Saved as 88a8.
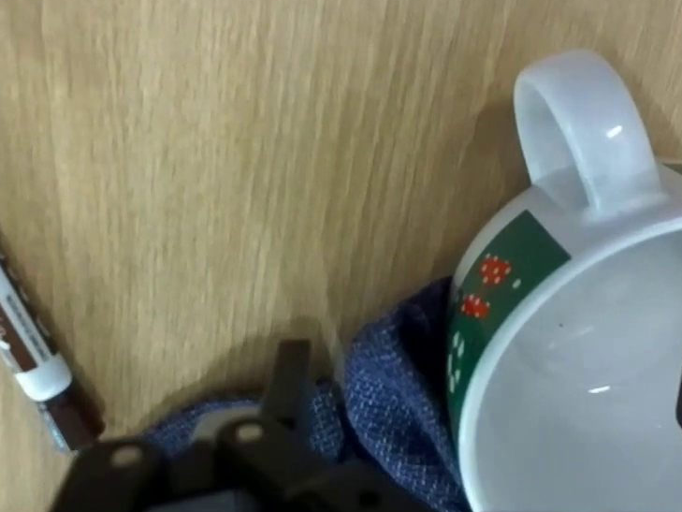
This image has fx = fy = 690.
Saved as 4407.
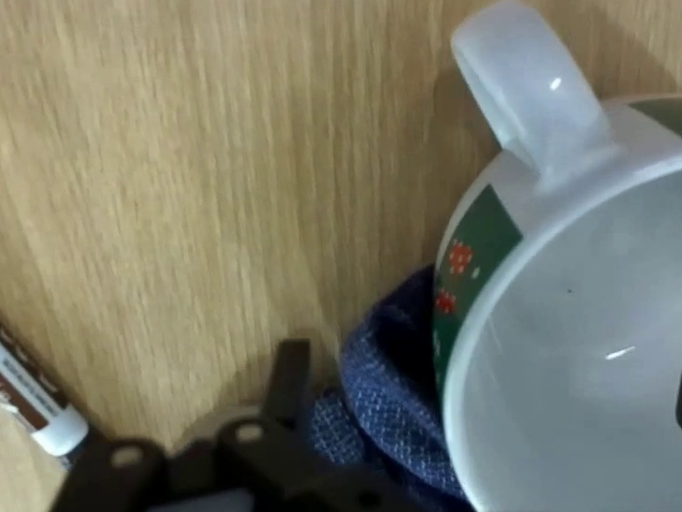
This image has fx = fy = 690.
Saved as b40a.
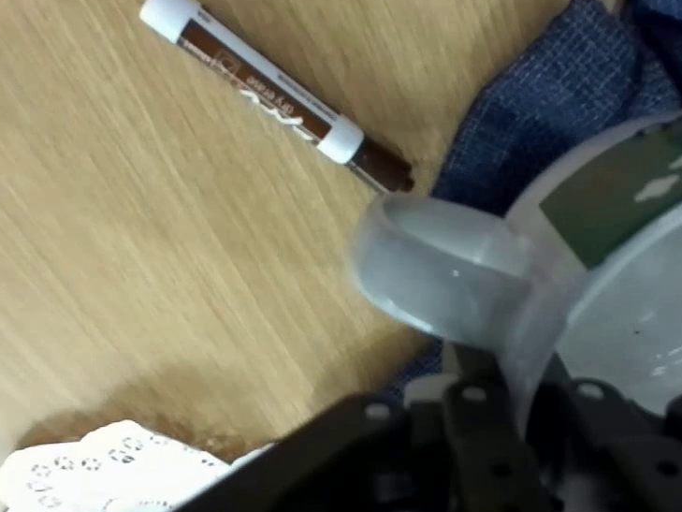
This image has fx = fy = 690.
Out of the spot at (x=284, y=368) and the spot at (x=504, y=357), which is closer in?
The spot at (x=504, y=357)
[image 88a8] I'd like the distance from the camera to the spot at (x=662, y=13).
About 20.7 centimetres
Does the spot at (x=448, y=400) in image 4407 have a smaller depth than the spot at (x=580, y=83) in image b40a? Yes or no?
Yes
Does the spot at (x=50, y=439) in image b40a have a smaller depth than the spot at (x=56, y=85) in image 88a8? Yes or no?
No
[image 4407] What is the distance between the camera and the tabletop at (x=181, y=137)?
About 21.2 centimetres
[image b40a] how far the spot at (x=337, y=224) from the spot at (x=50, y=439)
About 21.3 centimetres
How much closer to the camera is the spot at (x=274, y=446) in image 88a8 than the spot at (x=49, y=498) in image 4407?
16.4 centimetres
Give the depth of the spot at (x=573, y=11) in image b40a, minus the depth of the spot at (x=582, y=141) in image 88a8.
7.8 centimetres
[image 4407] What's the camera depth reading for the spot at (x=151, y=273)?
About 23.1 centimetres
